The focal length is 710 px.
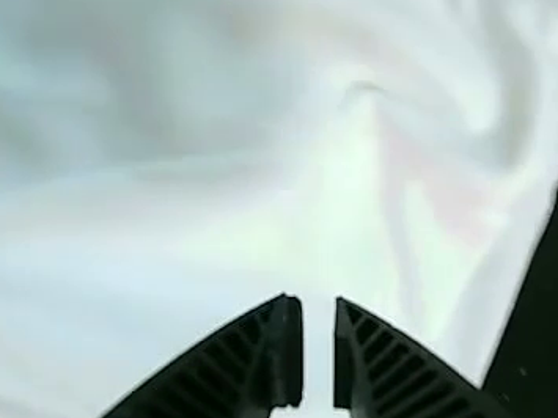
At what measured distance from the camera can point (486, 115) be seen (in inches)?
7.25

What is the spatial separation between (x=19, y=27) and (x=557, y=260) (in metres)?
0.148

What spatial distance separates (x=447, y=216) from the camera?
18.4 cm

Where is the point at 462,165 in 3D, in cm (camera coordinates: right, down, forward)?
(4.8, -1.1, 18.3)

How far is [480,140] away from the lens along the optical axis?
0.184 meters

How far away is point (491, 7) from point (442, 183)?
48 mm

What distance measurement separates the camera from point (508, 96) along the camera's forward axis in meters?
0.184

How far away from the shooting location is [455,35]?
7.19 inches

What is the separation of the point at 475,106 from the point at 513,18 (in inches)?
0.98

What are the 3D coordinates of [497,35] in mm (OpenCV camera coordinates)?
(57, -46, 183)

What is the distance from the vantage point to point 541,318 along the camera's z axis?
0.188 meters

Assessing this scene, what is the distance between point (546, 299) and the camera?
0.187m

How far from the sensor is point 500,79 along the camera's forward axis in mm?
183

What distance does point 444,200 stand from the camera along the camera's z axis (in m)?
0.183

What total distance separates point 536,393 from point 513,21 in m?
0.101

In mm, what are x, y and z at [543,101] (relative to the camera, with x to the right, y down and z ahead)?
(70, -29, 183)
